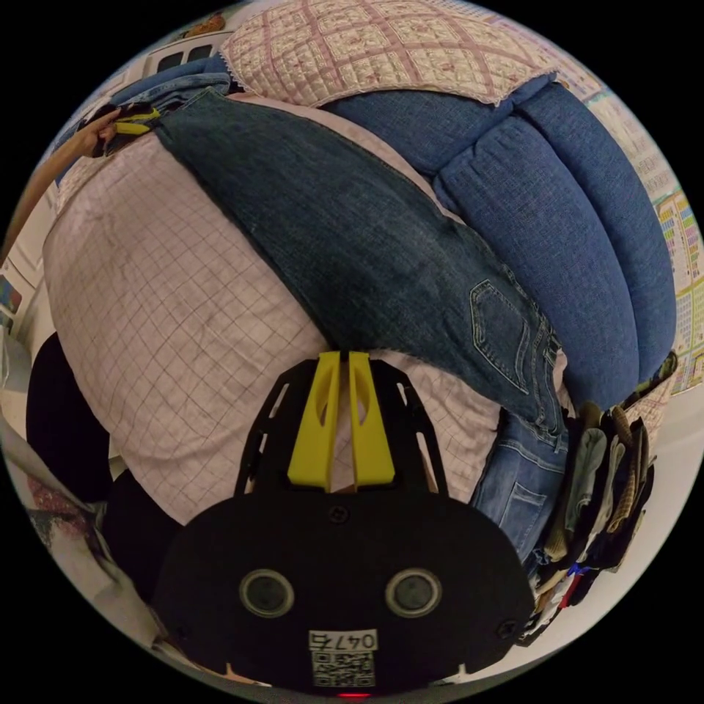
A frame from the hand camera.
Hey, which is nearer the camera, the spot at column 492, row 207 or the spot at column 185, row 435? Closer: the spot at column 185, row 435
Give me the depth of the spot at column 258, row 354. Give it in m. Approximately 0.236m.
Can you tell how far the spot at column 221, row 329 is from the camera? Give it in m. Depth: 0.222m.
